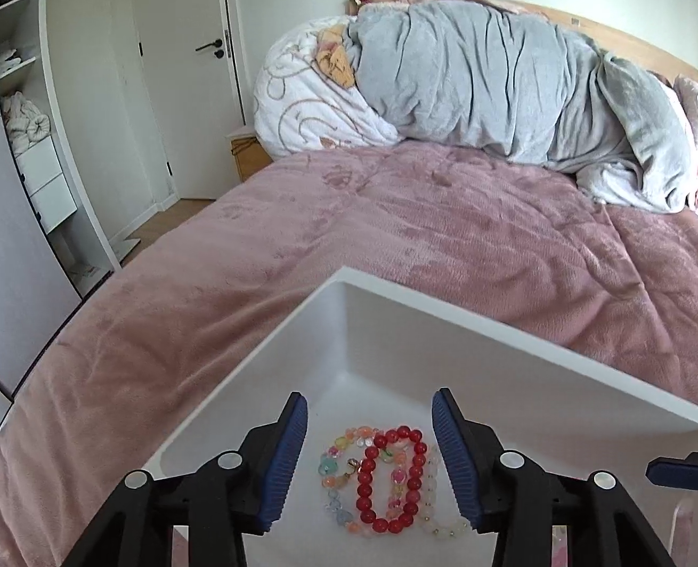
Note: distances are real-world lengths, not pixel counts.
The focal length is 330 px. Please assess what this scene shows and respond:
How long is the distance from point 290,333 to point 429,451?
5.17 inches

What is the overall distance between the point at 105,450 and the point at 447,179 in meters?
0.640

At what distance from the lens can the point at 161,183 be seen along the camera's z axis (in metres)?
2.038

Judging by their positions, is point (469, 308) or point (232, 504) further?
point (469, 308)

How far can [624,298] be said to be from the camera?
306 mm

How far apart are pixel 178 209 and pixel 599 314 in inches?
92.82

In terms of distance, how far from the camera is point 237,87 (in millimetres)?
1442

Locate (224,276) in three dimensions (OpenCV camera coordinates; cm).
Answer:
(-14.0, -1.0, 34.9)

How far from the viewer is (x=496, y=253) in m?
0.398

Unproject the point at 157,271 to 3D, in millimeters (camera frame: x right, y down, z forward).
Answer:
(-229, -19, 345)

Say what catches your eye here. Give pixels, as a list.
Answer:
- wardrobe (26, 108)
- milky white bead bracelet (435, 526)
- door (186, 56)

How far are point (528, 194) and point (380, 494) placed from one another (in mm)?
579

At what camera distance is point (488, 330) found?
0.171 meters

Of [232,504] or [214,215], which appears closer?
[232,504]

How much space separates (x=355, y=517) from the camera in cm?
17.3

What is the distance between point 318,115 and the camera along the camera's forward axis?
0.662 m

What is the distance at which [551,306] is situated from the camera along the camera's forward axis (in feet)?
1.040

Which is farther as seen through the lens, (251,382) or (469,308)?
(469,308)
